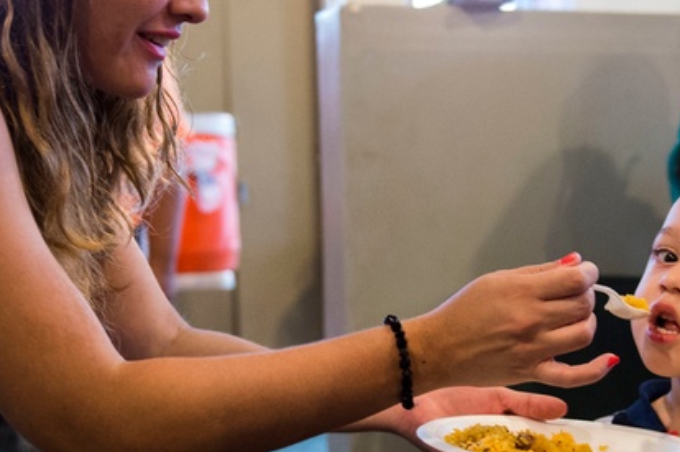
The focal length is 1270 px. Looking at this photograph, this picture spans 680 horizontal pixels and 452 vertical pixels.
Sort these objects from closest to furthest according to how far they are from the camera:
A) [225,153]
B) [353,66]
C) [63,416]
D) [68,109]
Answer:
1. [63,416]
2. [68,109]
3. [353,66]
4. [225,153]

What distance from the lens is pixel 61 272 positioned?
39.8 inches

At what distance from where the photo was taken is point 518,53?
238 centimetres

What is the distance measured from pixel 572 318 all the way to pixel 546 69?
1394mm

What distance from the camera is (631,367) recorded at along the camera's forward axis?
1.88 m

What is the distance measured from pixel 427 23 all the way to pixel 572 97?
0.33m

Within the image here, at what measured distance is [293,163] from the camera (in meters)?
6.48

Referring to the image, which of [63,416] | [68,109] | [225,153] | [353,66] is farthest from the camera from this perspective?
[225,153]

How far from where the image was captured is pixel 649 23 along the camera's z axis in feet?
8.19

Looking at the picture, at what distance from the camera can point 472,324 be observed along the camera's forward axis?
1.03 meters

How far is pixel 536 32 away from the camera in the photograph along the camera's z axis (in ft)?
7.83

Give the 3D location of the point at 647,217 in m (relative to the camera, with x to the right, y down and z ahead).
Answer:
(0.61, -0.02, 2.50)

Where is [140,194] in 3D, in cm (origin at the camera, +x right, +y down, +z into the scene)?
(-22, -3, 143)

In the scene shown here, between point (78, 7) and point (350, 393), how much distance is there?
1.43ft

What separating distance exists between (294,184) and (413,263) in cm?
420

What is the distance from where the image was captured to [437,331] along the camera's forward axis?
1.03 meters

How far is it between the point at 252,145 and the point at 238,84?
306mm

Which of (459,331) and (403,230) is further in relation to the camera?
(403,230)

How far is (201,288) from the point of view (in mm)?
6262

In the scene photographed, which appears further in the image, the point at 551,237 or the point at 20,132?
the point at 551,237

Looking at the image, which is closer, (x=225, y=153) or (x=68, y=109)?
(x=68, y=109)

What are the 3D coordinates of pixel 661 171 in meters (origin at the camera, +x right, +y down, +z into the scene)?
(0.64, -0.11, 2.51)

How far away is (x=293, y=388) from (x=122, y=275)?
481 mm
